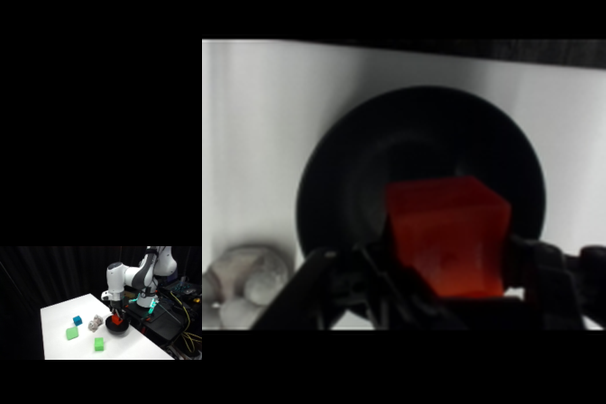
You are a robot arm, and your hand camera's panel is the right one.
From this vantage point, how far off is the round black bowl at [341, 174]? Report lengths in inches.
Somewhere near 8.6 inches.
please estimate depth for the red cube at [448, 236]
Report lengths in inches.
Somewhere near 4.9 inches.
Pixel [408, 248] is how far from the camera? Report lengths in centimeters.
About 12.1 centimeters from the camera.
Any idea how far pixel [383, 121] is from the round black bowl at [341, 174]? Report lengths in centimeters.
Roughly 5.3 centimeters in a straight line.
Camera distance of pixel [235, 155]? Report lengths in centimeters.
22.3 centimeters.
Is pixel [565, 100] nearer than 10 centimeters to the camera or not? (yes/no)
No.
